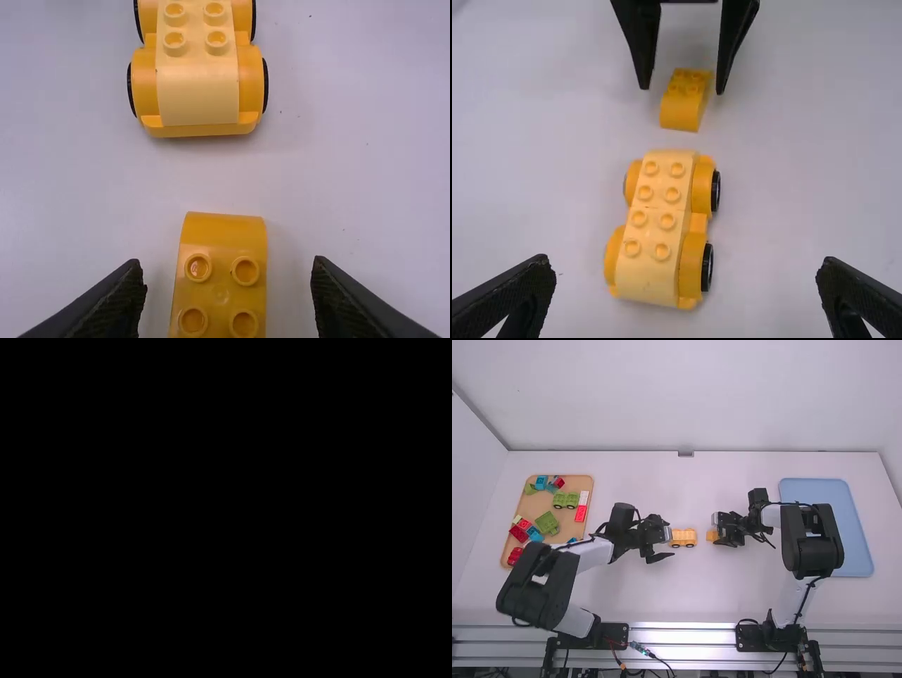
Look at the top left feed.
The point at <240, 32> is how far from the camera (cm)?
12.6 centimeters.
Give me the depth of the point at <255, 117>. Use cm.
12.0 centimeters.
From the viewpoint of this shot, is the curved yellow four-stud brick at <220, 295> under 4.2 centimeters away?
No.
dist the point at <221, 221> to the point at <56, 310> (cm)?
7.5 centimeters.
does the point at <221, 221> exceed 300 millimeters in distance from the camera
No.
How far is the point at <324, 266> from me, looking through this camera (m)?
0.083 meters.
